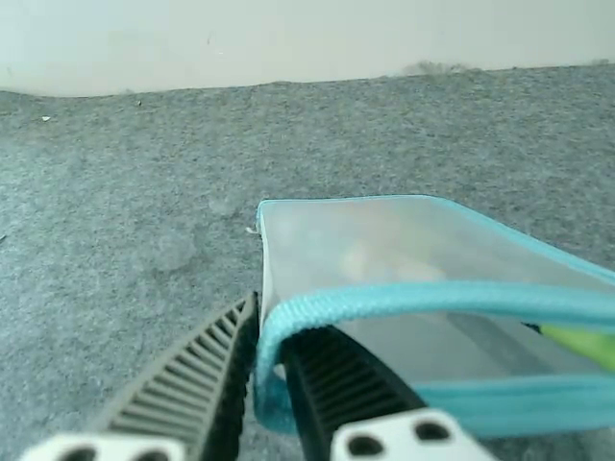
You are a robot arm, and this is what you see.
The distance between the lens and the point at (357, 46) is 360 millimetres.
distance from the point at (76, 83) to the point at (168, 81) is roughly 93 millimetres
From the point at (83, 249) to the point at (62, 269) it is 17 millimetres.
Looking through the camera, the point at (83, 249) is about 282 millimetres away.
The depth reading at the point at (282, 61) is 377 millimetres.
